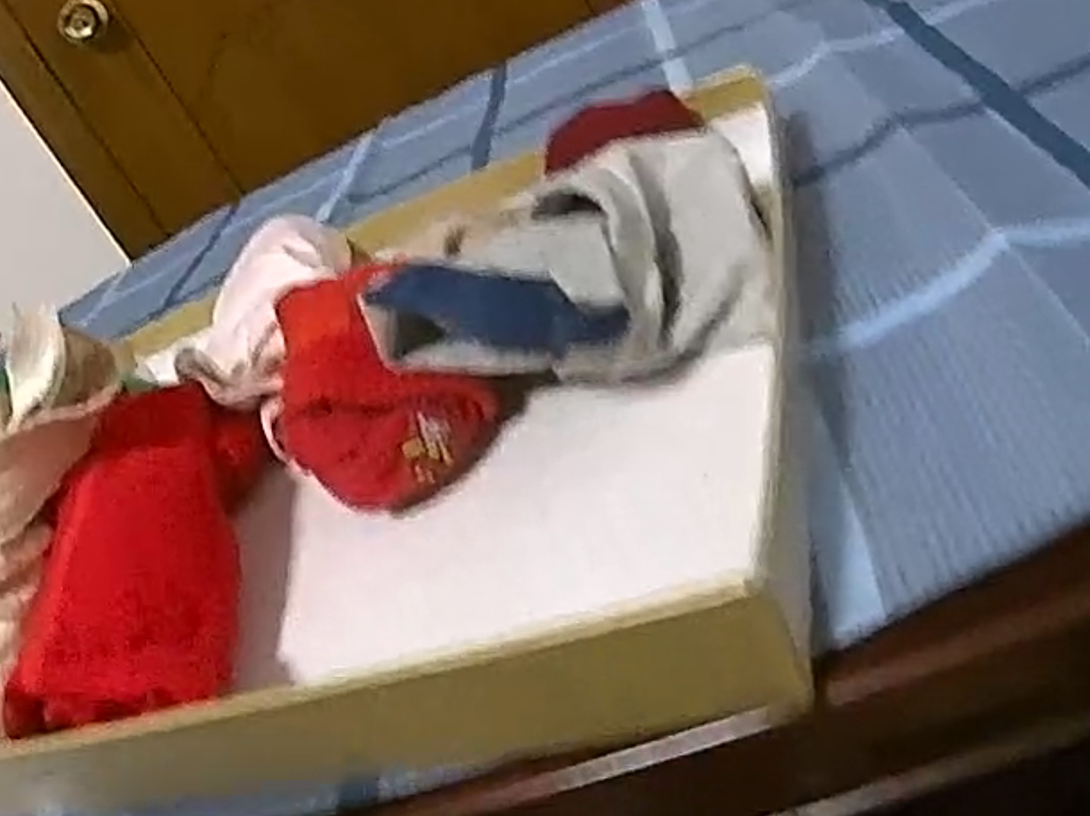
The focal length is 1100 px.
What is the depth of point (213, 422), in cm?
33.5
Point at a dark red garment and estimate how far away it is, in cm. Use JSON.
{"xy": [138, 599], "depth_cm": 25.9}
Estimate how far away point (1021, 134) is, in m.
0.280
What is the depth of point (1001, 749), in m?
0.197
